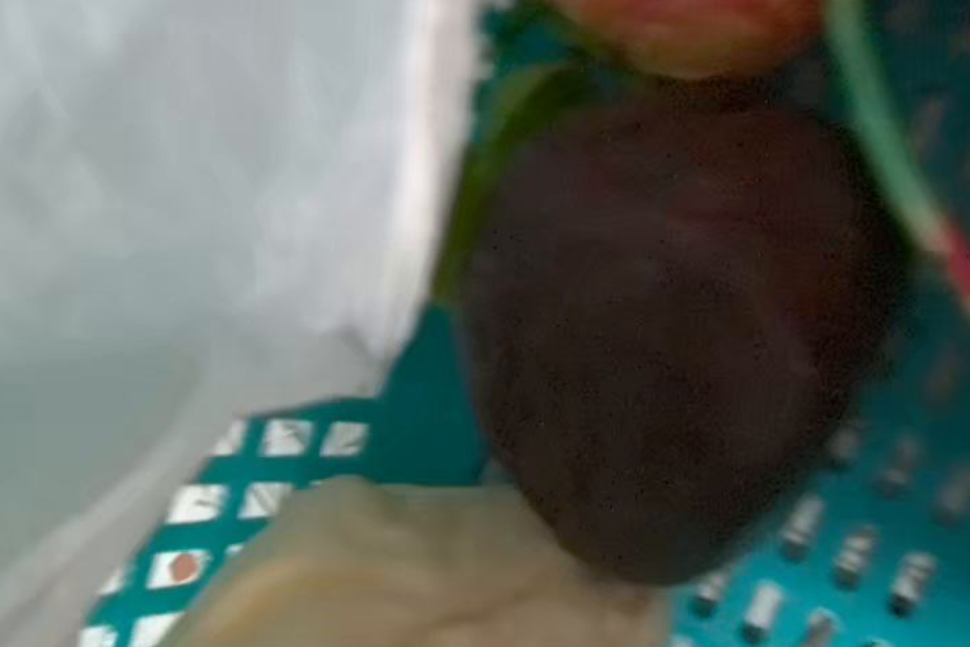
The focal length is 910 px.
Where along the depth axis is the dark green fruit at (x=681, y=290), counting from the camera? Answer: About 9.7 cm.
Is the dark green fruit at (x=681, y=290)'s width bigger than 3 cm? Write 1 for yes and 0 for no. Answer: 1
